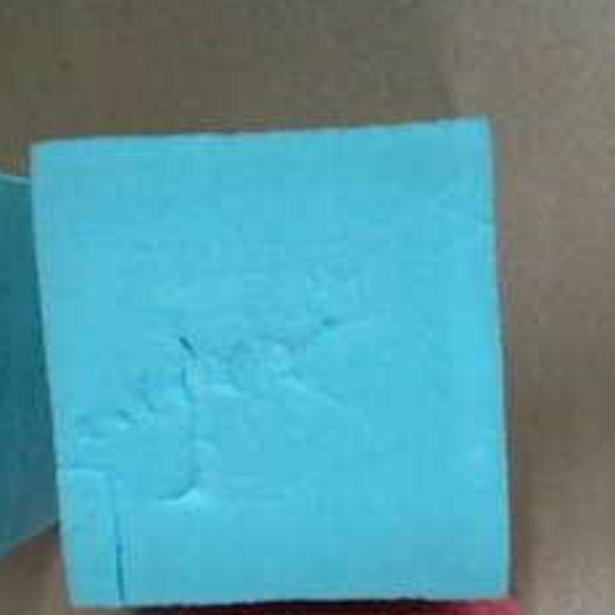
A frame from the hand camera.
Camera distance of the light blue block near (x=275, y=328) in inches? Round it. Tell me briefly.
Roughly 5 inches.
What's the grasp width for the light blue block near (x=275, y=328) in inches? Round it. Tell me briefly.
I'd put it at 2 inches.
